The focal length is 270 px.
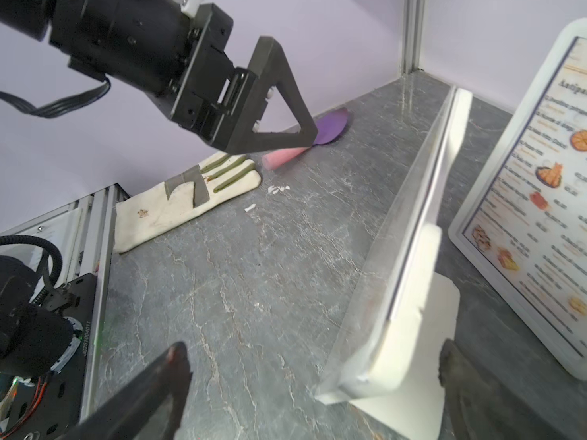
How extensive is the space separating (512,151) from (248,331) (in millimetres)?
323

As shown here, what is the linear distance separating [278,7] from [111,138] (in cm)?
38.3

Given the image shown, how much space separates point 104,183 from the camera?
1.854 ft

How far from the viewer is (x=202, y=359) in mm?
313

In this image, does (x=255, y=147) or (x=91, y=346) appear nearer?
(x=255, y=147)

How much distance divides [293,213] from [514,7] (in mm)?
469

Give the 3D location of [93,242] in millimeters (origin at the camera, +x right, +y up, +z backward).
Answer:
(-336, -34, -479)

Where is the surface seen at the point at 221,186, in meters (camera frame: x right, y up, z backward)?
(-0.125, 0.056, -0.478)

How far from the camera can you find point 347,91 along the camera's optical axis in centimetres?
60.7

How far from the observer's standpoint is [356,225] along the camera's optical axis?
1.216 feet

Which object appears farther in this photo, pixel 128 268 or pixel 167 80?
pixel 128 268

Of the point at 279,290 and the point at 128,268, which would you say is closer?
the point at 279,290

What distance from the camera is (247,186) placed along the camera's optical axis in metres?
0.468

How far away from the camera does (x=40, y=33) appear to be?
0.421ft

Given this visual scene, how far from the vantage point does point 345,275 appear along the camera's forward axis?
1.081 feet

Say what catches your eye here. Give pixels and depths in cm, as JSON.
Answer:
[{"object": "back holder", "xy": [574, 207], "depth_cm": 19.4}]

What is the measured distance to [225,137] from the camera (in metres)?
0.156

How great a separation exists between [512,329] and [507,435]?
0.255 m
